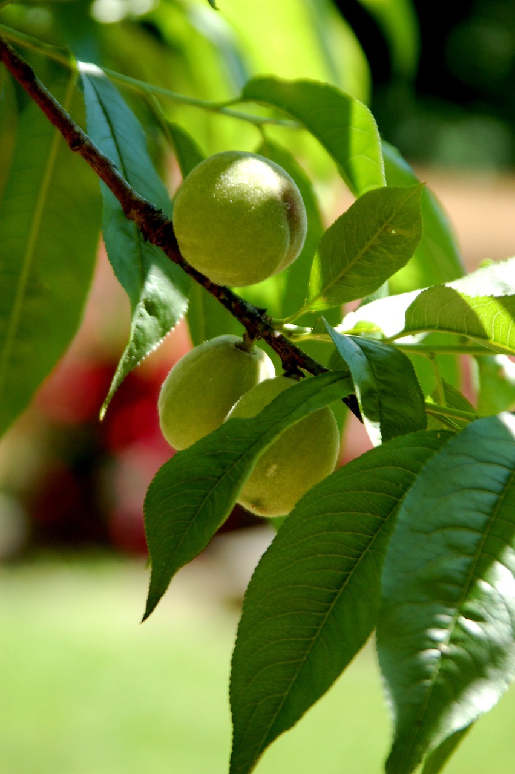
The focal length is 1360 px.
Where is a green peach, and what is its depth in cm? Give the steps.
Location: (287, 453)
Opposite edges: (281, 516), (293, 379)
Size in pixels = √((293 - 281)² + (516 - 379)²) = 138 px
True size ≈ 3.9 cm
Depth = focal length × true size / size in pixels = 1360 × 3.9 / 138 = 38.4 cm
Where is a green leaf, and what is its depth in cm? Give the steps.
Location: (124, 234)
Opposite edges: (102, 72), (152, 348)
Size in pixels = √((152 - 102)² + (348 - 72)²) = 280 px
True size ≈ 8.5 cm
Depth = focal length × true size / size in pixels = 1360 × 8.5 / 280 = 41.3 cm
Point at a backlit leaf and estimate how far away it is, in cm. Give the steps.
Location: (328, 126)
Opposite edges: (257, 77), (384, 179)
Size in pixels = √((384 - 257)² + (179 - 77)²) = 163 px
True size ≈ 5.5 cm
Depth = focal length × true size / size in pixels = 1360 × 5.5 / 163 = 45.9 cm
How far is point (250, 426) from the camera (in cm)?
34.9
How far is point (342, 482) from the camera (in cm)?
34.1
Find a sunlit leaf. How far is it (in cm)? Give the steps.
Location: (216, 477)
Opposite edges: (144, 616), (321, 375)
Size in pixels = √((321 - 144)² + (616 - 375)²) = 299 px
True size ≈ 7.6 cm
Depth = focal length × true size / size in pixels = 1360 × 7.6 / 299 = 34.6 cm
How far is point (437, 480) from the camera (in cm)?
31.9
